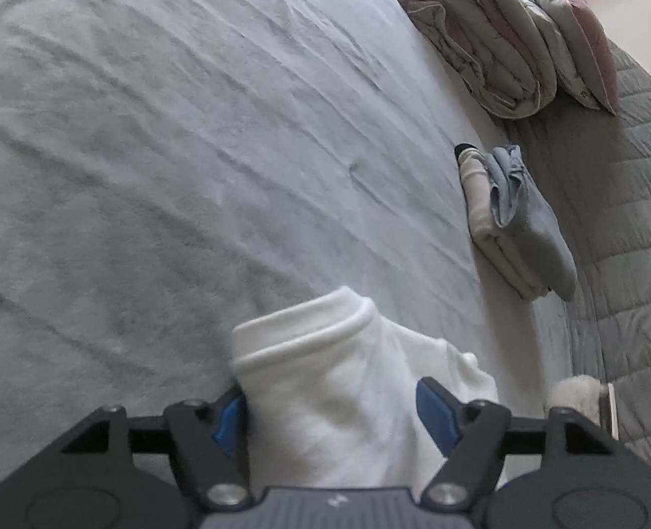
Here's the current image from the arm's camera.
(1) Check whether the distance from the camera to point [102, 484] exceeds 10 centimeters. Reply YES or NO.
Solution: NO
